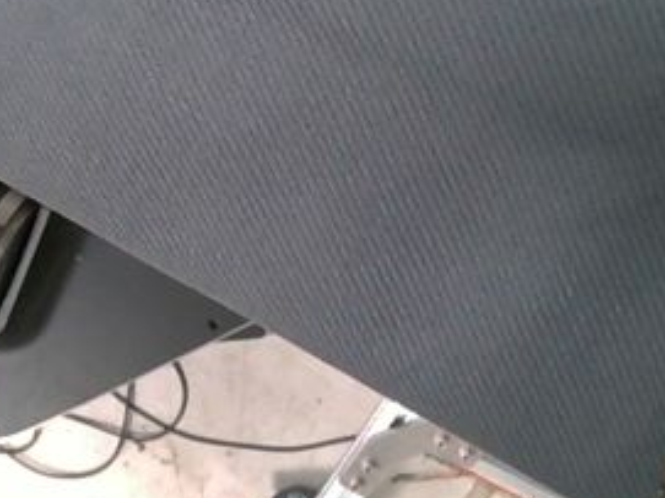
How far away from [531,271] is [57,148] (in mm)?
70

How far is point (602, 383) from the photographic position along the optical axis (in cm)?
13.9

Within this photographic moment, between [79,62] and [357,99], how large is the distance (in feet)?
0.131

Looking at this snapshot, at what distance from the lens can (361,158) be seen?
132mm

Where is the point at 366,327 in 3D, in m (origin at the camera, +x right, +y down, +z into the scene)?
(0.005, 0.012, 0.142)

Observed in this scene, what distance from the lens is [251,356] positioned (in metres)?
1.186

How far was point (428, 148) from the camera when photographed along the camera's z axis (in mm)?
130

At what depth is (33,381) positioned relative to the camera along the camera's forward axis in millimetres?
857

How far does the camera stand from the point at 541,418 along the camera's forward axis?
14.3cm

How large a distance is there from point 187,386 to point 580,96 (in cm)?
113.8

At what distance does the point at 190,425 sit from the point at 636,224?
3.826 ft

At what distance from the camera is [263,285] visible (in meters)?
0.142

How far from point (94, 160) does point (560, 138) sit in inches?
2.58

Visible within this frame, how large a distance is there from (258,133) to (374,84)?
17mm

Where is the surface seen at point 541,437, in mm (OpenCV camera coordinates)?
(31, 28, 145)

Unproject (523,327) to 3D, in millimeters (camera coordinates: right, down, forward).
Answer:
(26, 11, 138)

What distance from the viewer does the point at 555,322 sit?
0.447 ft

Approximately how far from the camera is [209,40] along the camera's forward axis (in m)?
0.129
